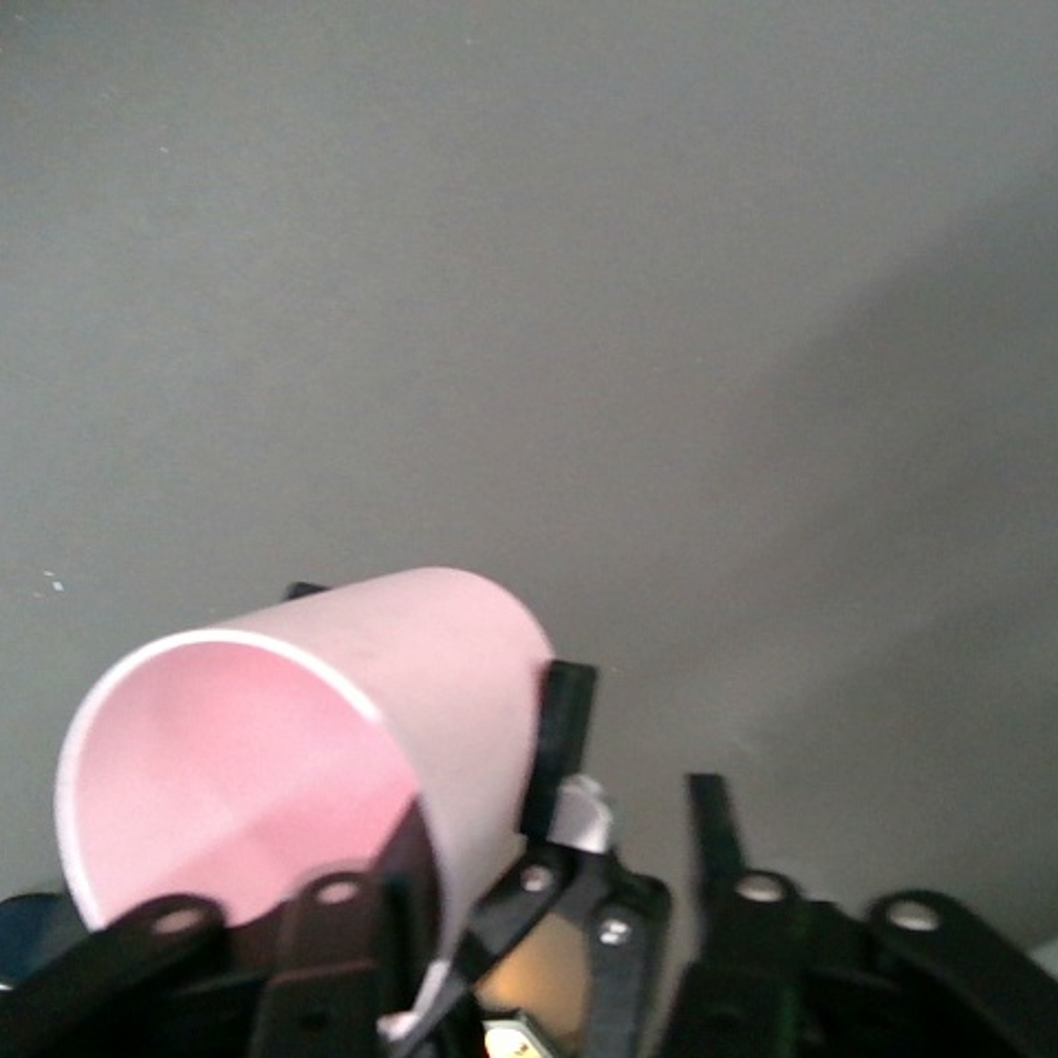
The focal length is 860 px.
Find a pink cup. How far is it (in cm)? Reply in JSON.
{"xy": [252, 750], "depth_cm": 18.4}
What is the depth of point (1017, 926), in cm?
73.6
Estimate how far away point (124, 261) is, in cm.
50.7
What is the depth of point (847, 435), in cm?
54.9
